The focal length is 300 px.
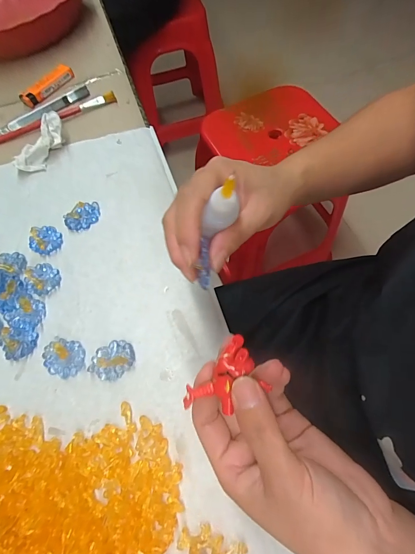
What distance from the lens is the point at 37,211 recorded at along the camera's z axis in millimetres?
325

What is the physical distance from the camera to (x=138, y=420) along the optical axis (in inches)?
9.14

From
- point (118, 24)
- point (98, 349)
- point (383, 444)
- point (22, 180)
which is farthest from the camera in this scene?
point (118, 24)

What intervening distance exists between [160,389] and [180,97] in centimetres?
156.3

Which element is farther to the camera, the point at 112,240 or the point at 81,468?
the point at 112,240

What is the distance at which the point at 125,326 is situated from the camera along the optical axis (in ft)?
0.872

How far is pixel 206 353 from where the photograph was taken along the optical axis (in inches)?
9.80

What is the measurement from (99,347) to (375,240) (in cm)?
98.3

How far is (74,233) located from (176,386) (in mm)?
192

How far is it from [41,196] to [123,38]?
3.121ft

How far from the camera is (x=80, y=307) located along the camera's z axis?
0.907 feet

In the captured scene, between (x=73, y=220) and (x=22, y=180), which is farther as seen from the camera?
(x=22, y=180)

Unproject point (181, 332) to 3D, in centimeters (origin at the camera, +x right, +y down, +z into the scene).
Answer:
(-2.3, 4.8, 26.0)

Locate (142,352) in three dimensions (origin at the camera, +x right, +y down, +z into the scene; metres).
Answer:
(-0.056, 0.065, 0.256)

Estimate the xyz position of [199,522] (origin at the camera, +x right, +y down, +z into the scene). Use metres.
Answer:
(-0.005, 0.168, 0.204)

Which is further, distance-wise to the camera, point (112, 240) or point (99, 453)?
point (112, 240)

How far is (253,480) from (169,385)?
4.01 inches

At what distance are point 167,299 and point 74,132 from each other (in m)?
0.279

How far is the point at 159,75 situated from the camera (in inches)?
55.35

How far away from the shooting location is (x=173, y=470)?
214 mm

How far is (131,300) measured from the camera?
0.277m

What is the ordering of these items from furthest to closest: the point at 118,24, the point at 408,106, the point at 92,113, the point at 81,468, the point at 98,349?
the point at 118,24
the point at 92,113
the point at 408,106
the point at 98,349
the point at 81,468

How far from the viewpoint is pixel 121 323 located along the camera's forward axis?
26.7 centimetres
